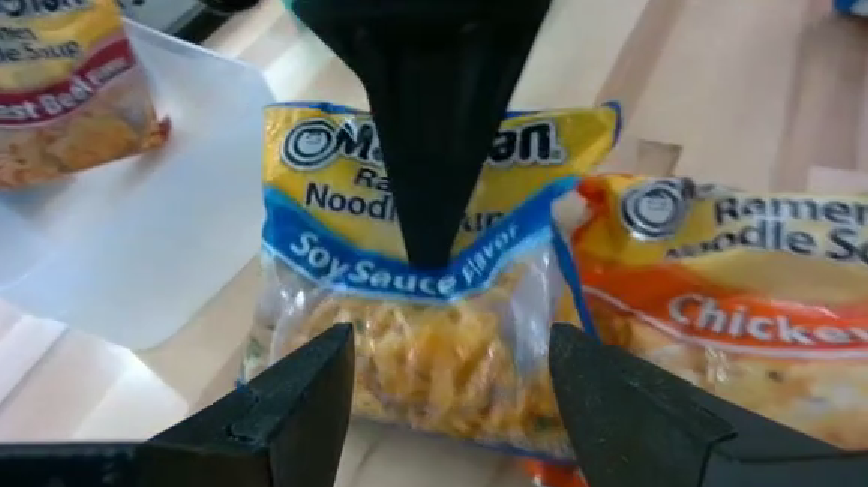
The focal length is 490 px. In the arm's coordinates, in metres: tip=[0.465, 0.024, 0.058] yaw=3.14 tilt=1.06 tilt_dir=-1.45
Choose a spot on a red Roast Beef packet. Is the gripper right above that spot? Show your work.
Red Roast Beef packet: at (29, 75)
Going straight down, the gripper lands at: (466, 385)
Offset right in the picture ≈ -0.203 m
Offset up in the picture ≈ 0.172 m
Picture right, in the arm's axes = (cos(yaw), sin(yaw)) = (cos(3.14), sin(3.14)) = (-1.000, 0.002)
Picture up, in the arm's axes = (-sin(yaw), cos(yaw)) = (-0.002, -1.000)
Move = offset right × picture right + offset up × picture up = -0.203 × (-1.000, 0.002) + 0.172 × (-0.002, -1.000) = (0.203, -0.172) m
New position = tip + move = (0.465, 0.024) + (0.203, -0.172) = (0.668, -0.148) m
Length of the move = √(0.203² + (-0.172)²) = 0.266 m
Lined up (within 0.02 m)? 0.266 ≥ 0.02, so no
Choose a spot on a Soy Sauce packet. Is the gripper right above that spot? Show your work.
Soy Sauce packet: at (420, 345)
Going straight down, the gripper lands at: (466, 385)
Offset right in the picture ≈ -0.011 m
Offset up in the picture ≈ 0.011 m
Picture right, in the arm's axes = (cos(yaw), sin(yaw)) = (cos(3.14), sin(3.14)) = (-1.000, 0.002)
Picture up, in the arm's axes = (-sin(yaw), cos(yaw)) = (-0.002, -1.000)
Move = offset right × picture right + offset up × picture up = -0.011 × (-1.000, 0.002) + 0.011 × (-0.002, -1.000) = (0.011, -0.011) m
New position = tip + move = (0.465, 0.024) + (0.011, -0.011) = (0.476, 0.013) m
Length of the move = √(0.011² + (-0.011)²) = 0.016 m
Lined up (within 0.02 m)? 0.016 < 0.02, so yes
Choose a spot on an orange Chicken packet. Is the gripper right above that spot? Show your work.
Orange Chicken packet: at (736, 285)
Going straight down, the gripper lands at: (466, 385)
Offset right in the picture ≈ 0.071 m
Offset up in the picture ≈ 0.017 m
Picture right, in the arm's axes = (cos(yaw), sin(yaw)) = (cos(3.14), sin(3.14)) = (-1.000, 0.002)
Picture up, in the arm's axes = (-sin(yaw), cos(yaw)) = (-0.002, -1.000)
Move = offset right × picture right + offset up × picture up = 0.071 × (-1.000, 0.002) + 0.017 × (-0.002, -1.000) = (-0.071, -0.017) m
New position = tip + move = (0.465, 0.024) + (-0.071, -0.017) = (0.394, 0.007) m
Length of the move = √((-0.071)² + (-0.017)²) = 0.073 m
Lined up (within 0.02 m)? 0.073 ≥ 0.02, so no
